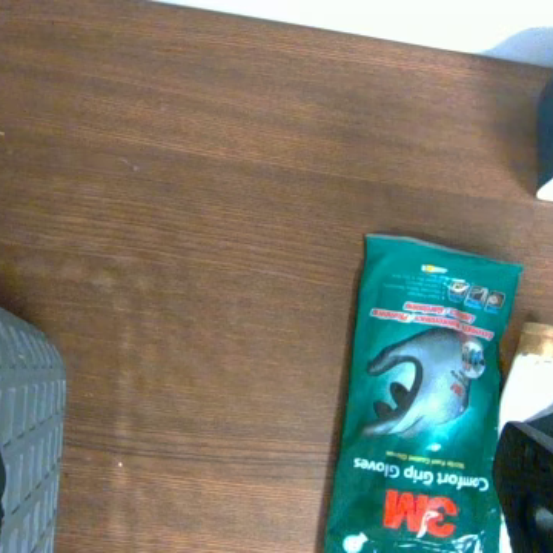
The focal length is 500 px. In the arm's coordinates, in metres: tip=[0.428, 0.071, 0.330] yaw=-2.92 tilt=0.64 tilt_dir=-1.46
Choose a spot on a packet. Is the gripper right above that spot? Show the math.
Packet: pixel (415, 504)
Going straight down, the gripper lands at: (217, 387)
Gap right in the image: about 0.162 m
Gap up in the image: about -0.093 m
Image right, in the arm's axes = (cos(yaw), sin(yaw)) = (cos(-2.92), sin(-2.92)) = (-0.976, -0.220)
Image up, in the arm's axes = (-sin(yaw), cos(yaw)) = (0.220, -0.976)
Move = gap right * image right + gap up * image up = 0.162 * (-0.976, -0.220) + (-0.093) * (0.220, -0.976) = (-0.179, 0.055) m
Goal = tip + move = (0.428, 0.071) + (-0.179, 0.055) = (0.249, 0.126) m
Distance to move = sqrt((-0.179)^2 + 0.055^2) = 0.187 m
Lined up (within 0.02 m)? 0.187 >= 0.02, so no
